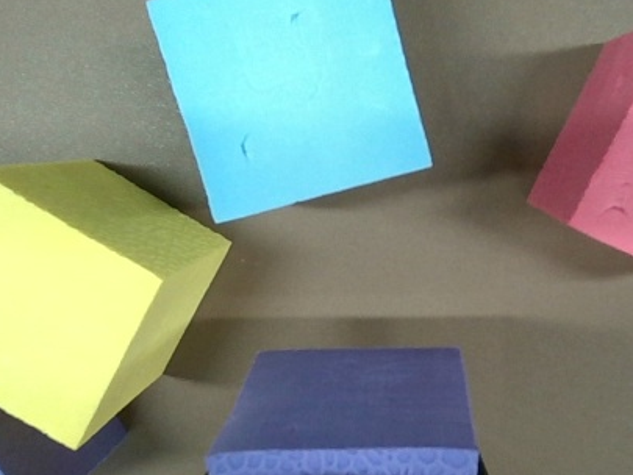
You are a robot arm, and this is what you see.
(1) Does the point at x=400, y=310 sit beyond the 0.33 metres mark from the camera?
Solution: nope
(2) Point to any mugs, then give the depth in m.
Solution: I can't tell, because I don't see any mugs.
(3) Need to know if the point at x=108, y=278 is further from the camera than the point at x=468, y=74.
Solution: nope
